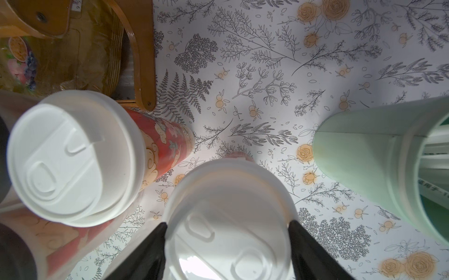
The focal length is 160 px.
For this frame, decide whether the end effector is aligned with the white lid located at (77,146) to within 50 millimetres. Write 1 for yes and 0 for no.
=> 0
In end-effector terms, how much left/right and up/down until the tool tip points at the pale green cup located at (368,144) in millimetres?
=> Right 126 millimetres; up 23 millimetres
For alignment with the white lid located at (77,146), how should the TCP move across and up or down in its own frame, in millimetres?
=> Left 91 millimetres; up 43 millimetres
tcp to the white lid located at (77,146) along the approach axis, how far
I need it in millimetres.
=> 20 millimetres
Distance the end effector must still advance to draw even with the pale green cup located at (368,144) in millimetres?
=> 63 millimetres
